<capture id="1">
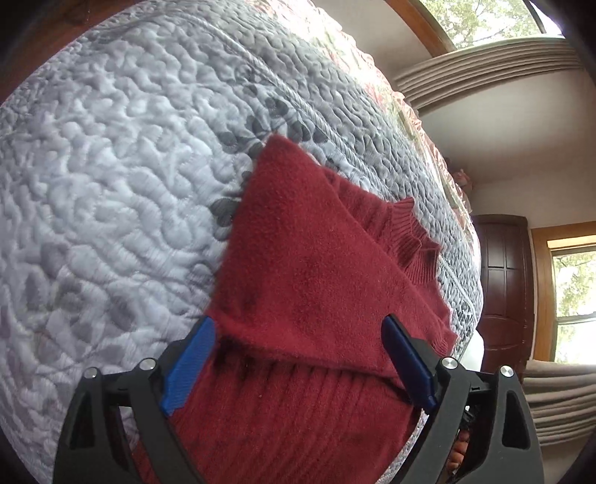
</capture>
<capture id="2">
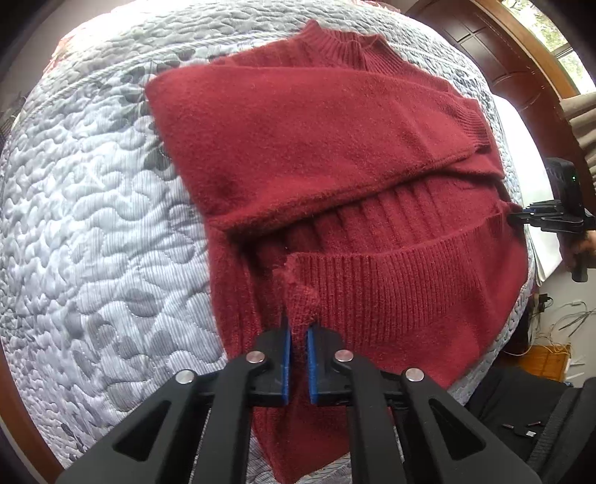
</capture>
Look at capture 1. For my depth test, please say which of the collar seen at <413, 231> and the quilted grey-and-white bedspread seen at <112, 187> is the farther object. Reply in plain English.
The collar lies farther out.

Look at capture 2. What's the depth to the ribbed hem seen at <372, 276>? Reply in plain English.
It's roughly 15.1 cm from the lens.

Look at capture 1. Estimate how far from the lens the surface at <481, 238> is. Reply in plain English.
It's roughly 127.7 cm from the lens.

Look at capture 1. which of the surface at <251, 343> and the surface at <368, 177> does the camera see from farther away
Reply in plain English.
The surface at <368, 177>, by depth.

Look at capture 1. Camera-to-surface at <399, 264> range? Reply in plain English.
29.8 cm or so.

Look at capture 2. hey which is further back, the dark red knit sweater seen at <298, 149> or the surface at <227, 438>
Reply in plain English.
The dark red knit sweater seen at <298, 149> is the farther one.

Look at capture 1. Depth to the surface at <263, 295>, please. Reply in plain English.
16.8 cm.

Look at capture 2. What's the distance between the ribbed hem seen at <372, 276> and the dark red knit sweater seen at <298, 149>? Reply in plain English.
The distance is about 10.6 cm.

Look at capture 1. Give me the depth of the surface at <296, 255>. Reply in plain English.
18.9 cm, roughly.

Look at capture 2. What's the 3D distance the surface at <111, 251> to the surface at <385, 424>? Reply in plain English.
About 16.4 cm, straight-line.

